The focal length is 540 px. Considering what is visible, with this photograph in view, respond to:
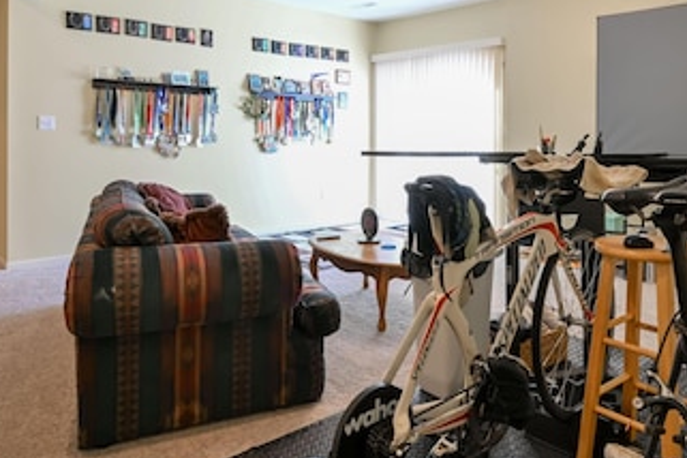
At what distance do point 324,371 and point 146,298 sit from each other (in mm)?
849

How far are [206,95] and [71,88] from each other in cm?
120

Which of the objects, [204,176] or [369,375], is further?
[204,176]

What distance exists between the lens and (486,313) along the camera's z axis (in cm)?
246

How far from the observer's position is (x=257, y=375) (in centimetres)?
233

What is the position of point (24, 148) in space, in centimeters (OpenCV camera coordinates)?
(-260, -70, 462)

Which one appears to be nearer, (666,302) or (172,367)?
(666,302)

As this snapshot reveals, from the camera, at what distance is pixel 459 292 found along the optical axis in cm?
160

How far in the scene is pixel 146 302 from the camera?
2054 millimetres

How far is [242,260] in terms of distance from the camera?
2.19 m

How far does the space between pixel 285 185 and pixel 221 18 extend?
195 centimetres

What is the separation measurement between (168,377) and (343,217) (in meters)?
4.80

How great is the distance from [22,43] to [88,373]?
351 cm

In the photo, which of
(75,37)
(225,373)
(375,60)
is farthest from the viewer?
(375,60)

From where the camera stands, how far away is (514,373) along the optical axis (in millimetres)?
1572

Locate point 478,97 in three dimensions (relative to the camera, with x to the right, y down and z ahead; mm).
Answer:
(1521, -1483, 5832)

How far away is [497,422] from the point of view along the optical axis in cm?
166

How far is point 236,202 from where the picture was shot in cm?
592

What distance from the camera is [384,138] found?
6.88 meters

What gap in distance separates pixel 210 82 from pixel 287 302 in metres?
3.86

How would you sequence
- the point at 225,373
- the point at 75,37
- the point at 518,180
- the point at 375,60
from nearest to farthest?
the point at 518,180 → the point at 225,373 → the point at 75,37 → the point at 375,60

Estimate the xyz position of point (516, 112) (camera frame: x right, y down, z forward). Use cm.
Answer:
(177, -119, 528)

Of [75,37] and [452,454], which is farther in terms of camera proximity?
[75,37]
